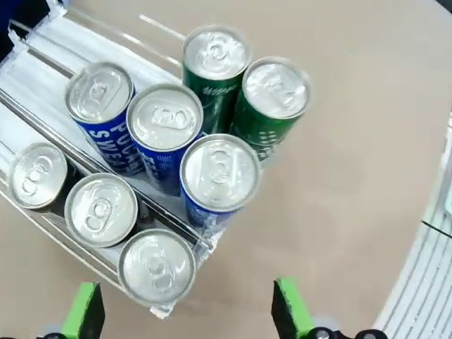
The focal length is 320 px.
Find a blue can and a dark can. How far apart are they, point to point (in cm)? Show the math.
Blue can: pixel (164, 112), depth: about 21.2 cm
Dark can: pixel (41, 178), depth: about 21.9 cm
Difference across the image: about 10.2 cm
Depth difference = 21.9 - 21.2 = 0.7 cm
Straight-line distance = sqrt(difference across the image^2 + depth difference^2) = sqrt(10.2^2 + 0.7^2) = 10.2 cm
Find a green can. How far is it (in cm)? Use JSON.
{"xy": [216, 50], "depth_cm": 22.4}
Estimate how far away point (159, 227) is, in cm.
32.8
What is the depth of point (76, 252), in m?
0.33
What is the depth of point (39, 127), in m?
0.36
